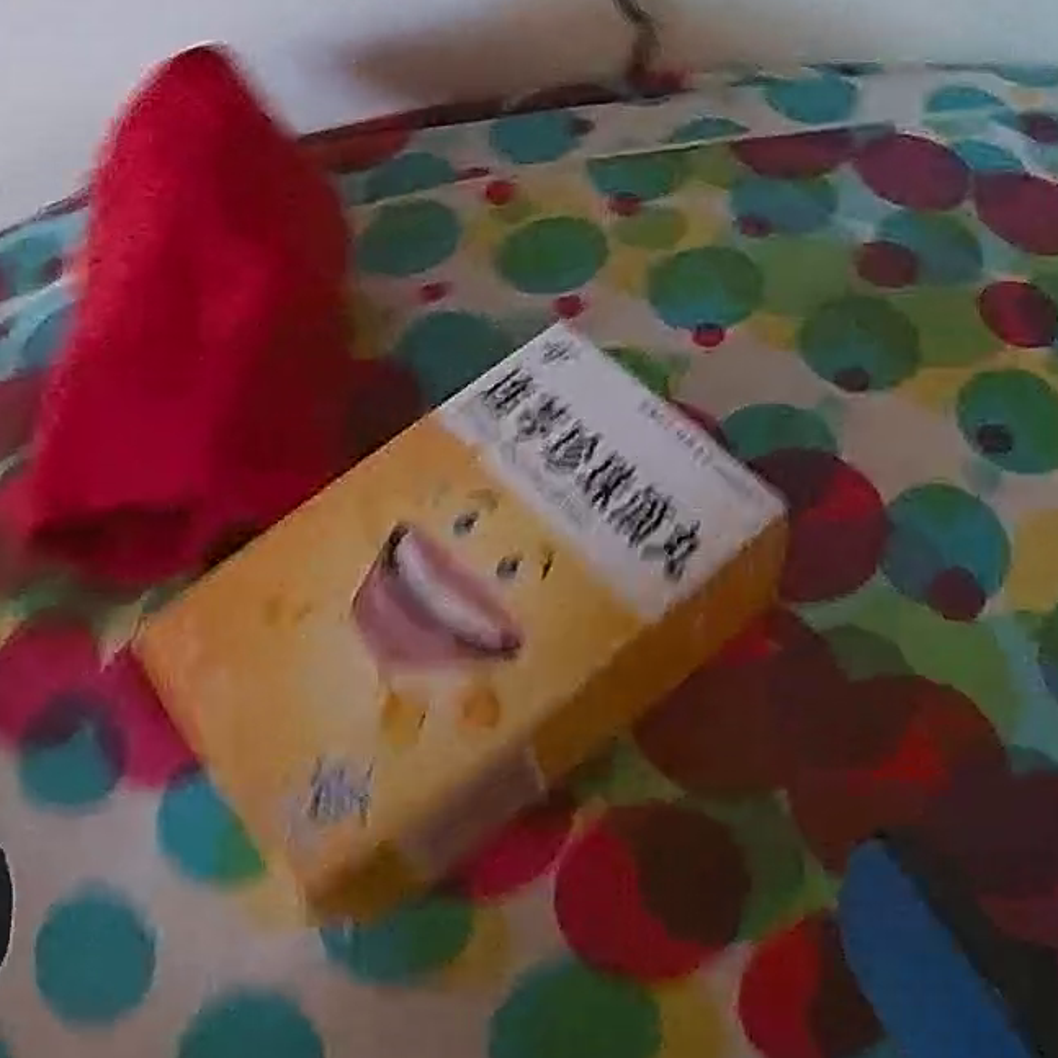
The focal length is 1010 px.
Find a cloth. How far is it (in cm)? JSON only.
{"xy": [197, 391], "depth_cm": 16.2}
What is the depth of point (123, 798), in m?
0.164
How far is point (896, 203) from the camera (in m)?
0.198
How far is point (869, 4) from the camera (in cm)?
21.6
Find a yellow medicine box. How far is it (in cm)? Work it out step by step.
Position in the image: (524, 568)
Opposite edges: (224, 797), (712, 439)
Apparent span = sqrt((712 - 224)**2 + (797 - 439)**2) = 605 px
Physical span ~ 8.4 cm
Distance from the camera = focal length * physical span / apparent span = 1010 * 8.4 / 605 = 14.0 cm
